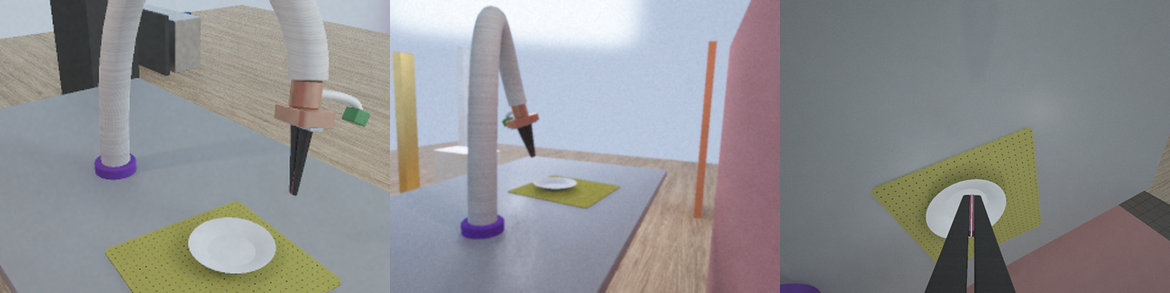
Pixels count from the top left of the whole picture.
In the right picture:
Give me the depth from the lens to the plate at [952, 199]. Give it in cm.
24.8
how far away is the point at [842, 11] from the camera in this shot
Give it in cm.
12.9
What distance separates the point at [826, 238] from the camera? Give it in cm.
22.6
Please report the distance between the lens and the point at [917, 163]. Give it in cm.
21.0
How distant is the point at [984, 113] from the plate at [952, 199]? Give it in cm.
15.4
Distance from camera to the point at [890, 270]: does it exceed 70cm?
No
